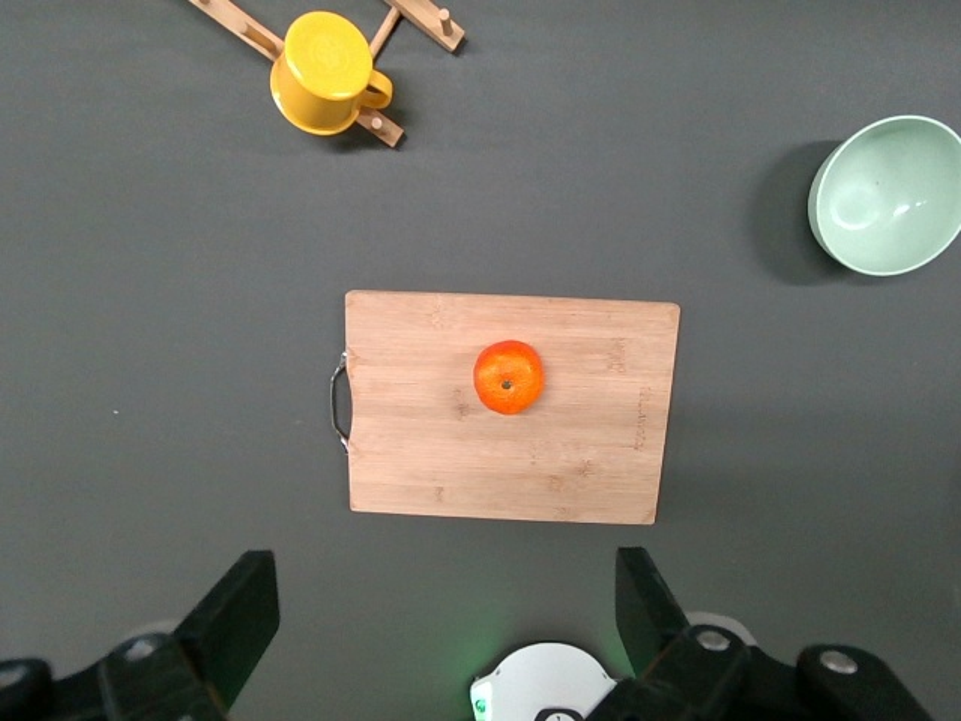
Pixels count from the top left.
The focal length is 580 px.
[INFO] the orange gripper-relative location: 31 millimeters right; 28 millimeters up; 371 millimeters forward
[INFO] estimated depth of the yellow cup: 442 millimeters
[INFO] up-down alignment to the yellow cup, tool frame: 257 millimeters up
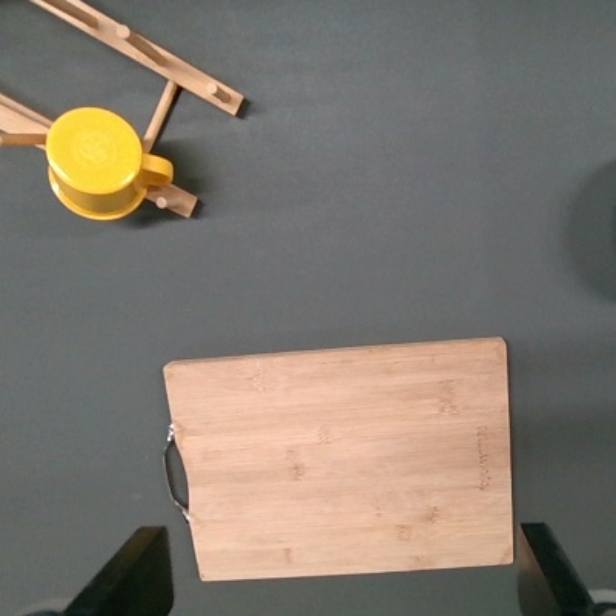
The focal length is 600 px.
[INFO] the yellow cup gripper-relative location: 205 millimeters left; 164 millimeters up; 300 millimeters forward
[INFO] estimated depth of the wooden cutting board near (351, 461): 592 millimeters
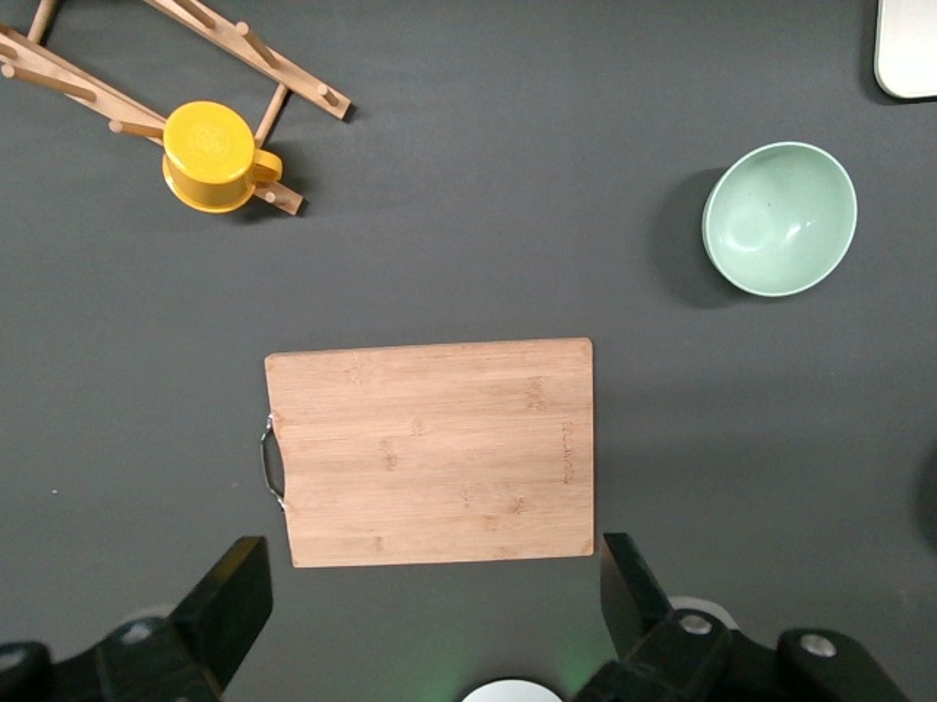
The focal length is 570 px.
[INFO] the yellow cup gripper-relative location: 197 millimeters left; 192 millimeters up; 301 millimeters forward
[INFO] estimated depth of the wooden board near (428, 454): 592 millimeters
